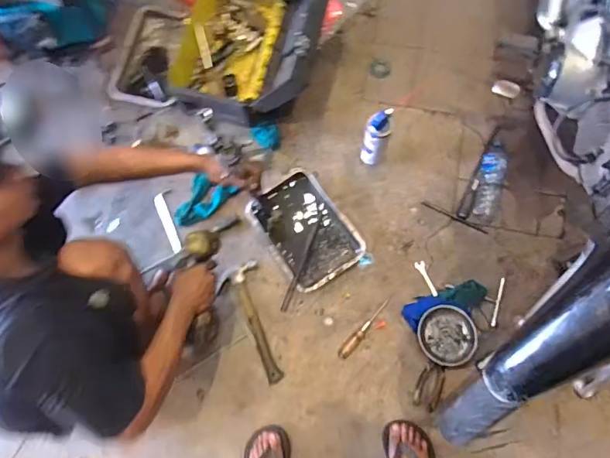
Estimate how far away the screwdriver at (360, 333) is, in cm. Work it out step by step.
Edge pixels: (388, 300), (338, 357)
Physical size parallel to the image plane ≈ 19.7 cm
Size in the image = √((388 - 338)² + (357 - 300)²) = 76 px
Focal length ≈ 460 px
Distance from the camera = focal length · physical size / size in the image = 460 · 19.7 / 76 = 119.2 cm
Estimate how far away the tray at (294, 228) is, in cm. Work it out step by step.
Edge pixels: (271, 187), (338, 276)
Physical size parallel to the image plane ≈ 29.9 cm
Size in the image = √((338 - 271)² + (276 - 187)²) = 111 px
Distance from the camera = focal length · physical size / size in the image = 460 · 29.9 / 111 = 123.9 cm
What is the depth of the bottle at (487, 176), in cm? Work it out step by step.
Edge pixels: (499, 138), (480, 224)
Physical size parallel to the image plane ≈ 24.2 cm
Size in the image = √((499 - 480)² + (224 - 138)²) = 88 px
Distance from the camera = focal length · physical size / size in the image = 460 · 24.2 / 88 = 126.5 cm
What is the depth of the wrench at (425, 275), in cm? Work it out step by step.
Edge pixels: (418, 261), (435, 296)
Physical size parallel to the image plane ≈ 10.4 cm
Size in the image = √((435 - 418)² + (296 - 261)²) = 39 px
Distance from the camera = focal length · physical size / size in the image = 460 · 10.4 / 39 = 122.7 cm
